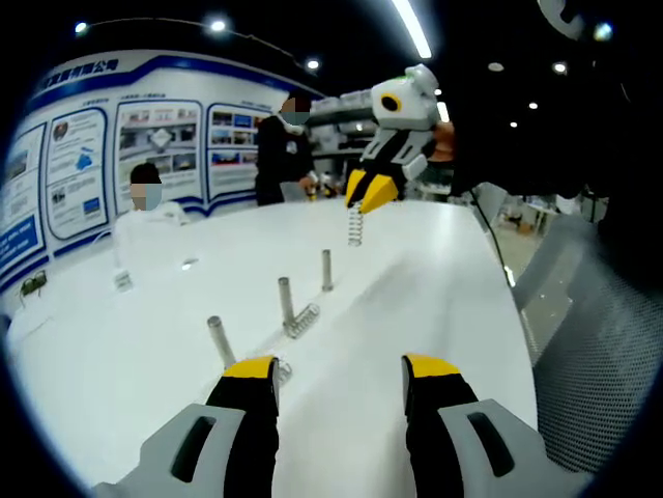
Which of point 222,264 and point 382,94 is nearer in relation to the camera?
point 382,94

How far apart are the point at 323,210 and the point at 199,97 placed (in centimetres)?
194.4

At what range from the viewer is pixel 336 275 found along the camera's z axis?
354 mm

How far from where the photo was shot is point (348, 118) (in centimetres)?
245.7

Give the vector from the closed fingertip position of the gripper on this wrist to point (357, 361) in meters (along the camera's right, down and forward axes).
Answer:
(0.016, 0.039, 0.067)

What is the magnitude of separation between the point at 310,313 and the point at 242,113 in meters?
2.62

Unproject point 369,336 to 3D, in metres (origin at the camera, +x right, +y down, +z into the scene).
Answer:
(0.034, 0.085, 0.215)

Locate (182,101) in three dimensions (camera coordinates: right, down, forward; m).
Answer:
(-1.470, -1.466, 1.318)

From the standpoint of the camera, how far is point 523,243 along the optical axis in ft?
9.28

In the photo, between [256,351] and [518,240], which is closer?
[256,351]

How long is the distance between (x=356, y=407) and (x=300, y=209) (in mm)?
998

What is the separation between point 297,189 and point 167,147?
140.8 centimetres

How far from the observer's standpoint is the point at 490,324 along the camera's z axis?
212 millimetres

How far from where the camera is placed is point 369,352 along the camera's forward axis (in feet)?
0.64

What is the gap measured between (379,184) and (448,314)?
0.18m

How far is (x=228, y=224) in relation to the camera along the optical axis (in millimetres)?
774

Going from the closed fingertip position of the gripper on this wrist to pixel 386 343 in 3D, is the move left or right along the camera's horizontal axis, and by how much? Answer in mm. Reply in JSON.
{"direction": "right", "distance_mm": 47}

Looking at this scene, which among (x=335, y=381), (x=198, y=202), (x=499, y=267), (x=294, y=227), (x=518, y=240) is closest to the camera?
(x=335, y=381)

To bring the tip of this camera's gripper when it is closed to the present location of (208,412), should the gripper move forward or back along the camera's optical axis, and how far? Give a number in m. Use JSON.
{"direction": "back", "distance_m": 0.064}

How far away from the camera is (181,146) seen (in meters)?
1.51

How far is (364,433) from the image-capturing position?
0.11m

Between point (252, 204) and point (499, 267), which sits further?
point (252, 204)

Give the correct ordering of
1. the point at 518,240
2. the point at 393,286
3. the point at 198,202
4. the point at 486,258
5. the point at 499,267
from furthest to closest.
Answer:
the point at 518,240, the point at 198,202, the point at 486,258, the point at 499,267, the point at 393,286

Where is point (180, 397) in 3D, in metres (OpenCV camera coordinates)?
(-0.131, 0.120, 0.120)

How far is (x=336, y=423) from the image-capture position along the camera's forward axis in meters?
0.12

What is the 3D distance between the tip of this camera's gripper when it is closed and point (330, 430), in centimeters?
6.3

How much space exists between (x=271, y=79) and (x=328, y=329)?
123.02 inches
